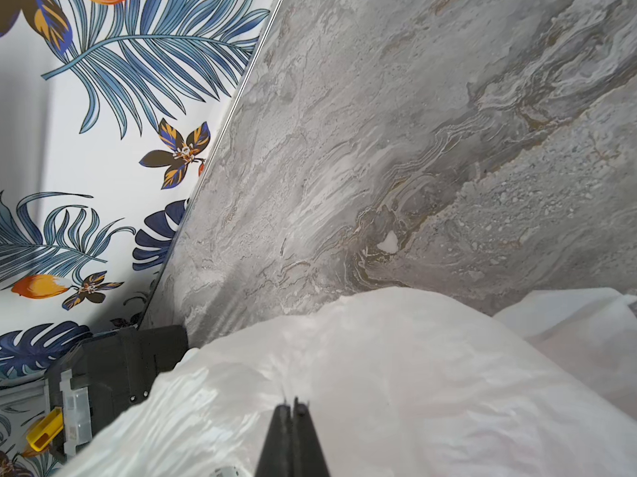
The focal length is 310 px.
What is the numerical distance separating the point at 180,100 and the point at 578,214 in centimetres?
47.5

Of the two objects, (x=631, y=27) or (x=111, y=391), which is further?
(x=111, y=391)

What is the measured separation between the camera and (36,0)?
0.29m

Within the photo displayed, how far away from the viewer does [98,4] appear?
32.5 centimetres

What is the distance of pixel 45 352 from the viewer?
685 mm

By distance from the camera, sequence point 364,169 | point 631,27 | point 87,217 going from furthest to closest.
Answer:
point 87,217 → point 364,169 → point 631,27

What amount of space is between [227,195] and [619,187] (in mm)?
428

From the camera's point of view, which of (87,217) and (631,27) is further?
(87,217)

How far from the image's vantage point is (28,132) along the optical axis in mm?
365

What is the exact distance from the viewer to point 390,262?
0.973ft

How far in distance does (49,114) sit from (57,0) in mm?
124

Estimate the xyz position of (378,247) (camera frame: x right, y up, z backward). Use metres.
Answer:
(0.055, -0.008, -0.305)

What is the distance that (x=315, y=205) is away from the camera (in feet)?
1.18

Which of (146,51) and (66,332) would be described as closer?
(146,51)

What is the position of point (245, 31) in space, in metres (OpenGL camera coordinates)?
(-0.104, 0.271, -0.437)

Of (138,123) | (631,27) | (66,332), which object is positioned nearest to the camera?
(631,27)

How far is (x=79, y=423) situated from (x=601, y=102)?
2.144 feet

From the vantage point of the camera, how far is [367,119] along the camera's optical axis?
313 millimetres

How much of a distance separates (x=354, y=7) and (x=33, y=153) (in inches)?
17.00

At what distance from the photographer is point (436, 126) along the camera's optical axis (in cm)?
27.0

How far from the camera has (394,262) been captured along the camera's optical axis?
0.29 m

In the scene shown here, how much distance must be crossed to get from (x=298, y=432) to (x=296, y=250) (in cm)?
30.2

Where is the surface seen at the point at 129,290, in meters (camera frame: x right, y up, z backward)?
(-0.445, -0.114, -0.693)
